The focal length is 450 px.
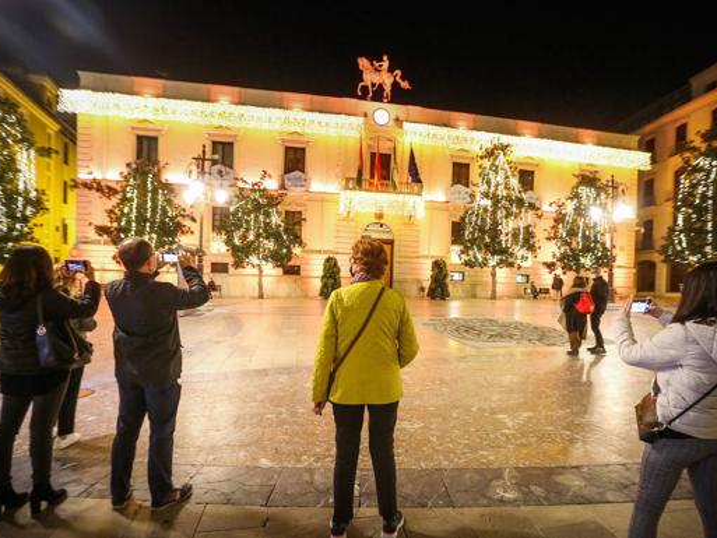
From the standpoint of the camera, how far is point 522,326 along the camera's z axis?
43.1 ft

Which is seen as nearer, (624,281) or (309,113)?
(309,113)

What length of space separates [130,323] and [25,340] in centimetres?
78

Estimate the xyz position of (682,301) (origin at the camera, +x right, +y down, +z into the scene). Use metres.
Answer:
(1.62, 0.16, 2.23)

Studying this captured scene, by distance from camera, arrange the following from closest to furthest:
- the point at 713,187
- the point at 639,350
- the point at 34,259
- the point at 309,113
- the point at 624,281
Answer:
the point at 639,350 < the point at 34,259 < the point at 713,187 < the point at 309,113 < the point at 624,281

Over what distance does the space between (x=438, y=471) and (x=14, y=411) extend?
309 cm

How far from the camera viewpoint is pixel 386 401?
8.64 feet

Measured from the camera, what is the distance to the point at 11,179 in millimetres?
14290

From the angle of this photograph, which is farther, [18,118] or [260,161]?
[260,161]

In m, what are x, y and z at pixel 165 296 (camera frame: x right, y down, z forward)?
(-1.26, 0.18, 3.02)

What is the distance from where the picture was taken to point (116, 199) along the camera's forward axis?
24.8 m

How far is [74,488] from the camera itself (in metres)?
3.41

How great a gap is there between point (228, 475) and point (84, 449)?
5.04 ft

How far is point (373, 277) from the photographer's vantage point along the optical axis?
273cm

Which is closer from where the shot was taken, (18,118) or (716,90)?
(18,118)

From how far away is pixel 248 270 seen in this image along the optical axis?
2589 cm

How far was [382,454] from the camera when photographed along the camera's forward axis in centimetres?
268

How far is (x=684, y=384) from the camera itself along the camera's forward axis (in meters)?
2.13

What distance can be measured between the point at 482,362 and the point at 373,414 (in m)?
5.78

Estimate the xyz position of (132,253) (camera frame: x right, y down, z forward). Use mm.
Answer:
(-1468, -101, 2990)

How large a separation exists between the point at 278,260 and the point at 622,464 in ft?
69.1

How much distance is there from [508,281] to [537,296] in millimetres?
2011

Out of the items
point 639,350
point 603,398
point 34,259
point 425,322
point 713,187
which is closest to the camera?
point 639,350
